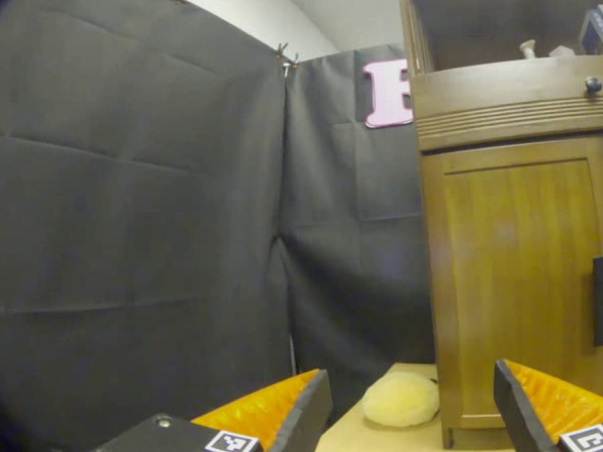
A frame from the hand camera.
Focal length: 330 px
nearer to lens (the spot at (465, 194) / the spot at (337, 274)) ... The spot at (465, 194).
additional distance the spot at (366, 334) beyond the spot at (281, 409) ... 643 mm.
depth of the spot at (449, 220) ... 301 mm.
